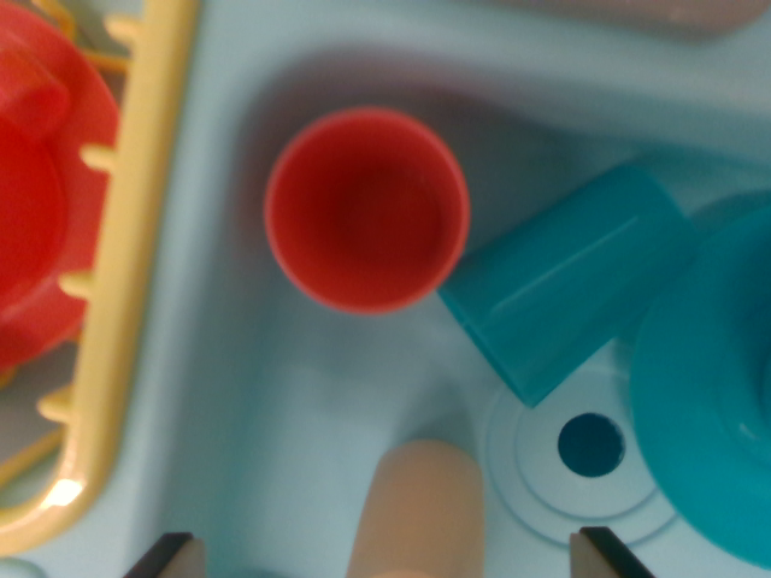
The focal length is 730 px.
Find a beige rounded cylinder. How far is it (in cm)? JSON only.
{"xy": [422, 524], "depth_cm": 15.4}
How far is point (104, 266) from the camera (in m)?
0.139
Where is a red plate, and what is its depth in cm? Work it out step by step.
Pixel: (52, 195)
Endpoints: (59, 33), (59, 342)
Size in pixels = 342 - 33 = 309 px
True size ≈ 7.7 cm
Depth = focal length * true size / size in pixels = 730 * 7.7 / 309 = 18.2 cm
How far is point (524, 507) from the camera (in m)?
0.210
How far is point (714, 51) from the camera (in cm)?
13.4
